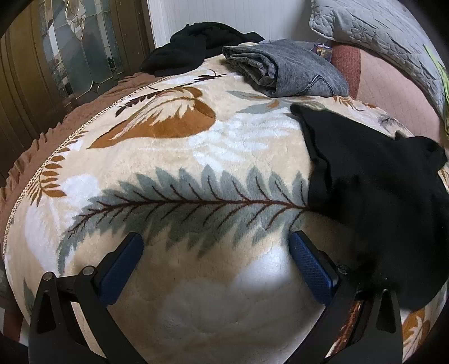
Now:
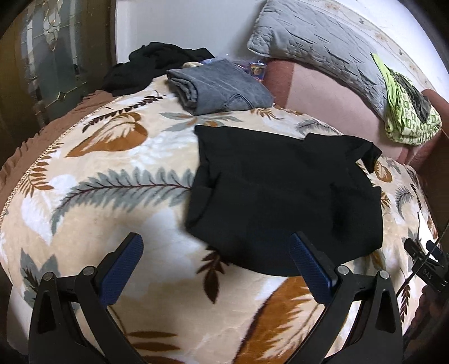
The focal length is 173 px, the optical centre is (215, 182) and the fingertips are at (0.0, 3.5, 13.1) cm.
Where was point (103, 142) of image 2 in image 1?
[146, 125]
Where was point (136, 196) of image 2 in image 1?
[214, 222]
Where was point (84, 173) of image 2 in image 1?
[113, 174]
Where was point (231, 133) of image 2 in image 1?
[335, 121]
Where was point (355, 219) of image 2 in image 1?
out of view
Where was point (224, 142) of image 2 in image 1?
[333, 133]
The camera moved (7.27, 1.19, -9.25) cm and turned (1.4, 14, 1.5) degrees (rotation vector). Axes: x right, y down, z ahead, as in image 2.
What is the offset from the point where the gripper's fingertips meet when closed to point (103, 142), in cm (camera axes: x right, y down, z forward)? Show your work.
Match in image 1: (146, 125)
Lens distortion: too large to triangulate
Depth by eye ≈ 23.6 cm
Right of the camera ≈ -18.5 cm
Down from the camera ≈ -6.6 cm
Offset = (right, down, depth) - fingertips = (-18.5, -6.6, 23.6) - (0.0, 3.5, 13.1) = (-18.5, -10.1, 10.5) cm
Between the fingers? no
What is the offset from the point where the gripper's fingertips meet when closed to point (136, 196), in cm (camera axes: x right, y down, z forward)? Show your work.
Match in image 1: (214, 222)
Lens distortion: too large to triangulate
Depth by eye ≈ 20.0 cm
Right of the camera ≈ -10.0 cm
Down from the camera ≈ 1.8 cm
Offset = (right, down, depth) - fingertips = (-10.0, 1.8, 20.0) - (0.0, 3.5, 13.1) = (-10.0, -1.7, 6.9) cm
Between the fingers? no
